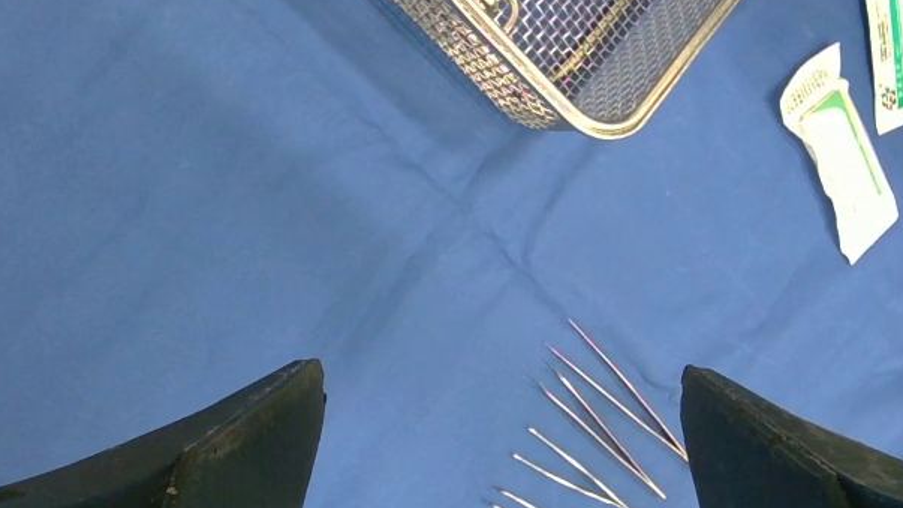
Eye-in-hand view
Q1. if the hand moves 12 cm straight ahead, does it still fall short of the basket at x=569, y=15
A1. Yes.

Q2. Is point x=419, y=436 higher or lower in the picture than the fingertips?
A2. Lower.

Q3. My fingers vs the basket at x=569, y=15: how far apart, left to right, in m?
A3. 0.031 m to the right.

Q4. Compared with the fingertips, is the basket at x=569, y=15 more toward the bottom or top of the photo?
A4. Top.

